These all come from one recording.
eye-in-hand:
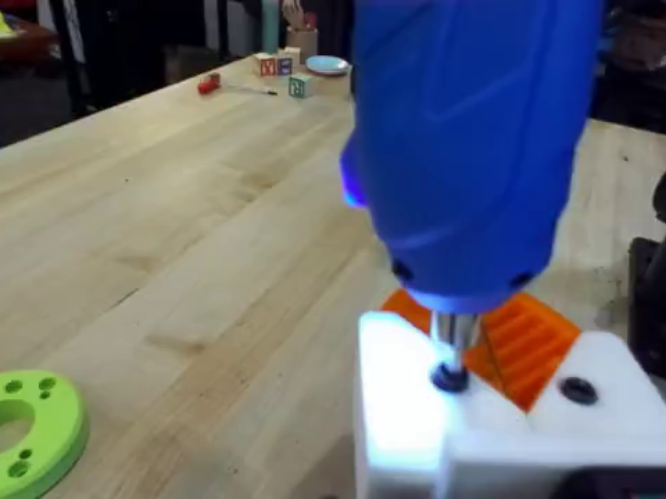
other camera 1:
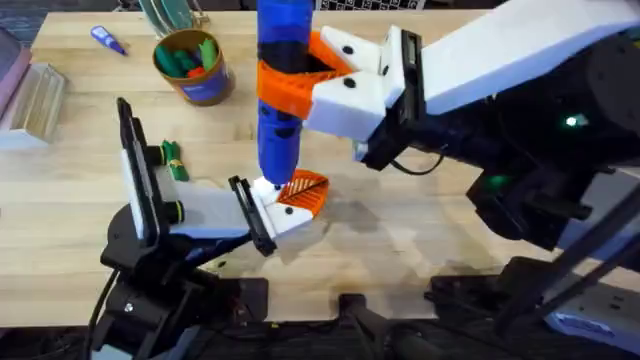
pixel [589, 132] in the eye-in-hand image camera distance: 32.0 inches.
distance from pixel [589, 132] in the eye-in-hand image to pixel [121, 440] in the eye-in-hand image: 31.4 inches.
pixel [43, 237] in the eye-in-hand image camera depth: 18.6 inches.
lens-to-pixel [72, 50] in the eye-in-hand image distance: 101.0 inches.
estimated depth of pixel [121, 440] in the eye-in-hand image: 12.3 inches.
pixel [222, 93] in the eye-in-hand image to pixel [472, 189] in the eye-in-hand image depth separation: 28.1 inches.
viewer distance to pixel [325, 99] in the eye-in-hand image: 33.2 inches.
